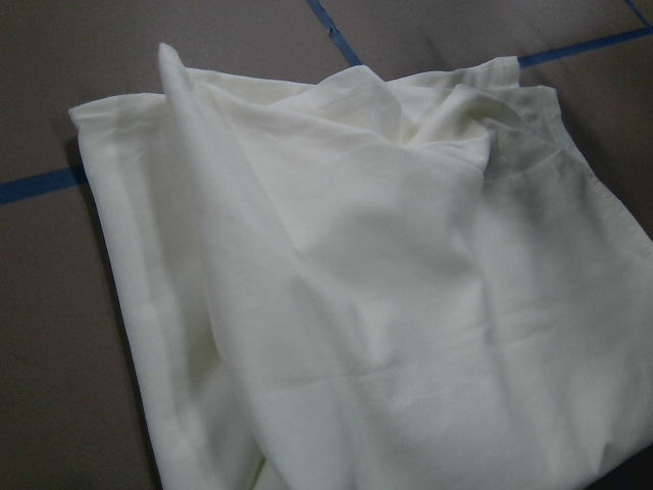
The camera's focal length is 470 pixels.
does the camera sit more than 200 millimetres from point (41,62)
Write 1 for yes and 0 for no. 1
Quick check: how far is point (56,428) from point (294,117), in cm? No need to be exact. 18 centimetres
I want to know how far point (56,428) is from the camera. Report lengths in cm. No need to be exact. 18 centimetres
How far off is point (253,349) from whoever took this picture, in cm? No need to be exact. 19 centimetres
